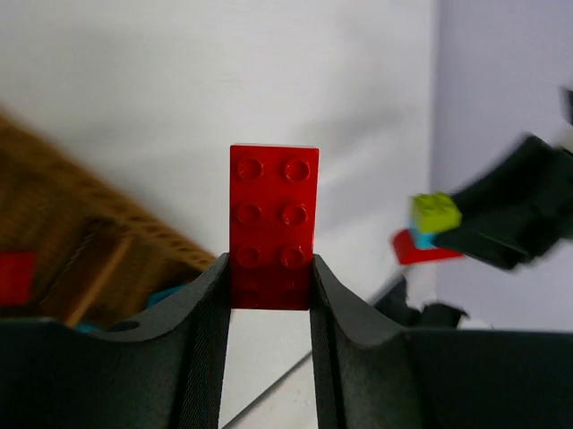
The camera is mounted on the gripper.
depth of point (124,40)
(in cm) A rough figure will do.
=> ~26 centimetres
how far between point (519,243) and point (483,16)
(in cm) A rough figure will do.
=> ~59 centimetres
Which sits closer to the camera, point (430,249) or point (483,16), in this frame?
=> point (430,249)
